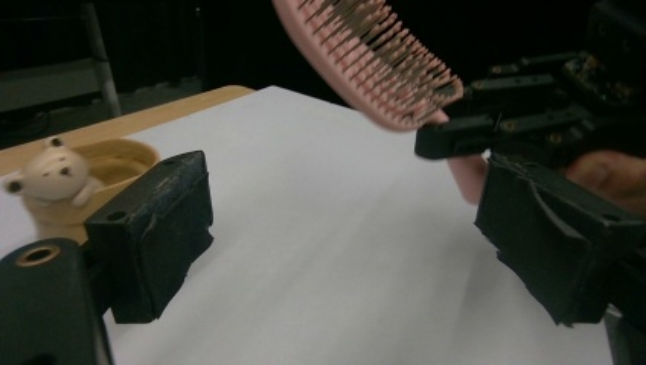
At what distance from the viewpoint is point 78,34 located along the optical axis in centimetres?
148.5

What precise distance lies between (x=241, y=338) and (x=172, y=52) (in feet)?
8.123

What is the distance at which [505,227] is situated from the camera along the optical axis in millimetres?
86

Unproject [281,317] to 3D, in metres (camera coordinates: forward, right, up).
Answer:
(0.220, -0.028, -0.090)

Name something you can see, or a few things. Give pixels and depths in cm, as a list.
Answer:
- bear dish [72,178]: 17.0 cm

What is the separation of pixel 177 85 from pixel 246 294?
2.504m

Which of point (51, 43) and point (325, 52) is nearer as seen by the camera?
point (325, 52)

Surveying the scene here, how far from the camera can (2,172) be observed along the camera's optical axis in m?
0.329

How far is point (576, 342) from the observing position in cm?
22.7

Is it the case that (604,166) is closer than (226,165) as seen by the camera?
Yes

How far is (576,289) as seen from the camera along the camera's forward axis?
0.066 metres

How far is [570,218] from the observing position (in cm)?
6.8

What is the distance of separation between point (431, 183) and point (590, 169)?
222mm

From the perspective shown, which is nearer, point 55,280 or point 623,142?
point 55,280

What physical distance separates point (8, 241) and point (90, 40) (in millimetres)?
1609

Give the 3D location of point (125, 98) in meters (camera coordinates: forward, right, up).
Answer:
(2.121, -1.274, 0.548)

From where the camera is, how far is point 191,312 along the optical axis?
0.707 feet

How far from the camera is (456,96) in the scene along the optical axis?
0.178 meters
